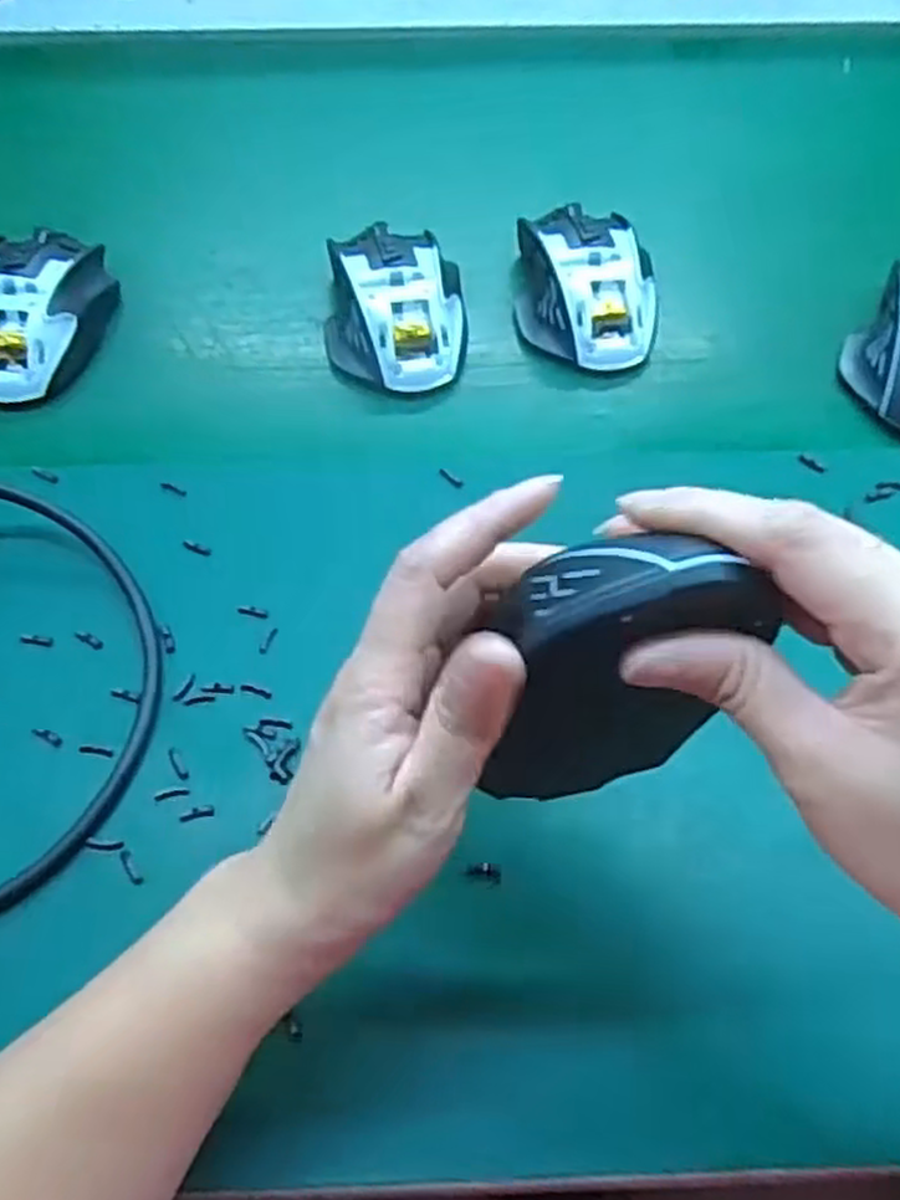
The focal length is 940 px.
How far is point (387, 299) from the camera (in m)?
0.483
